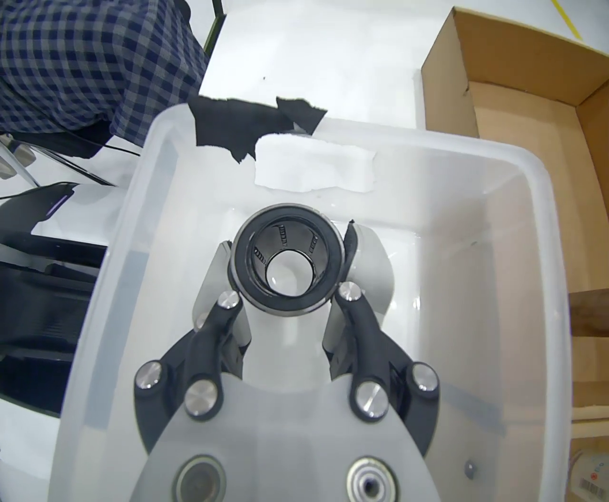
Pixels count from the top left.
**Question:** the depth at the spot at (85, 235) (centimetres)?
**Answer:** 43.7 centimetres.

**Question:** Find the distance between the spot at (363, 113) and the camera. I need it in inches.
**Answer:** 9.1 inches.

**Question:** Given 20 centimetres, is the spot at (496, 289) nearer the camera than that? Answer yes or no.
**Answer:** Yes.

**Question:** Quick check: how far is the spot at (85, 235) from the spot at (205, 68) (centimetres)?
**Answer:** 39.1 centimetres.

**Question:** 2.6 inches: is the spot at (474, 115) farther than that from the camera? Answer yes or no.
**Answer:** Yes.

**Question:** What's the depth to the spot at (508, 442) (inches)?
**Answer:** 3.5 inches.

